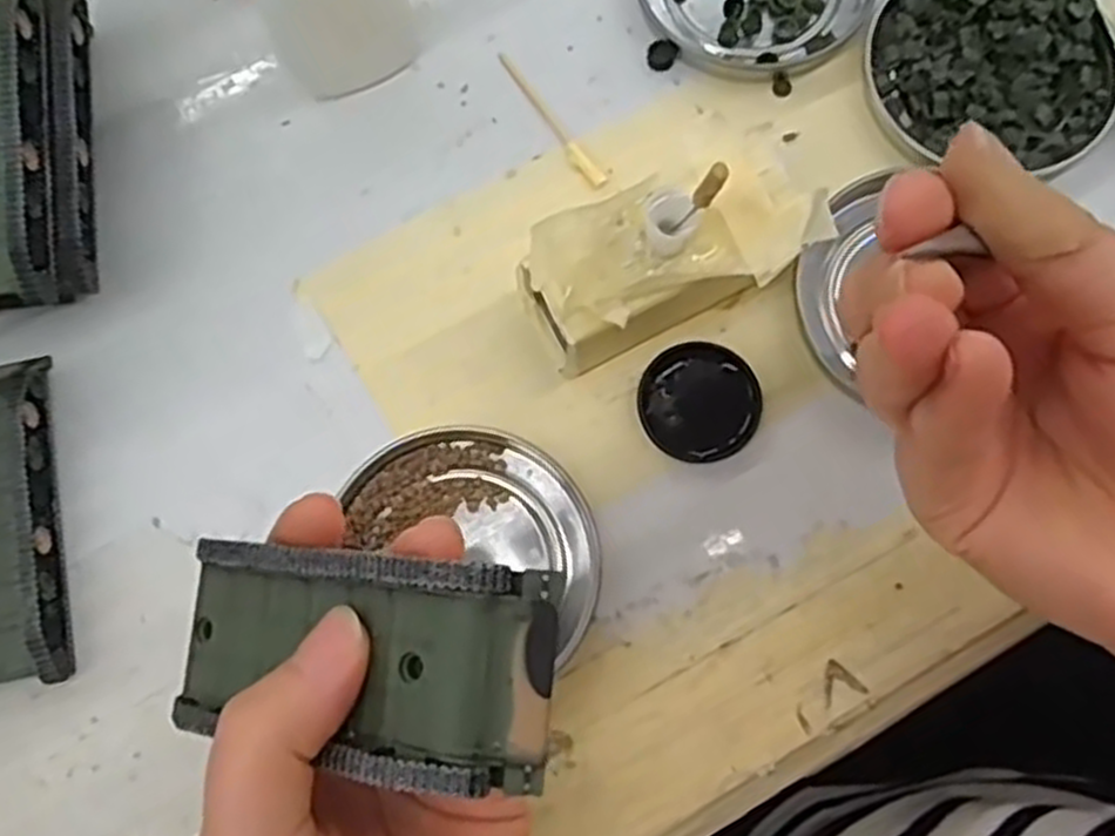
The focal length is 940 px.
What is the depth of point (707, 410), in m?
0.275
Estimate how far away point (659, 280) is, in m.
0.250
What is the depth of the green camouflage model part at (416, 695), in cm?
20.1
